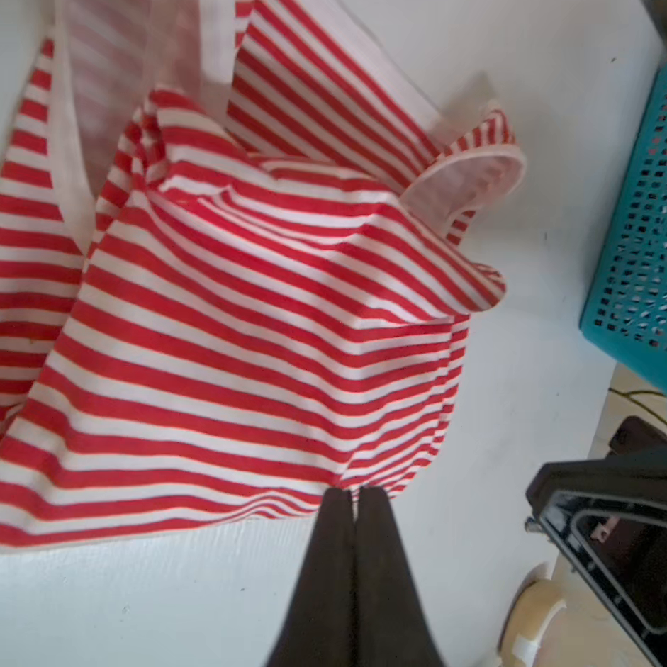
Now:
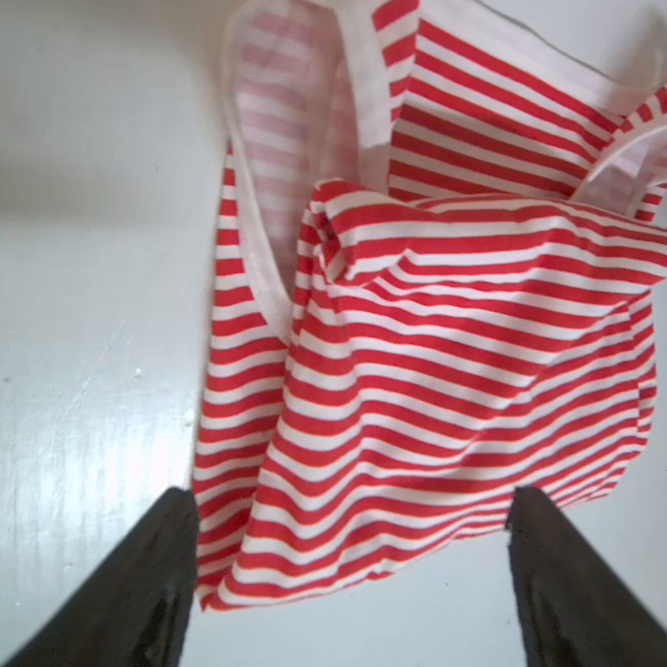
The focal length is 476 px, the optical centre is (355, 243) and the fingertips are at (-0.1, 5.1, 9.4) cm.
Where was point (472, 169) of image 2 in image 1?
[306, 140]
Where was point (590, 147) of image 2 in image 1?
[416, 161]
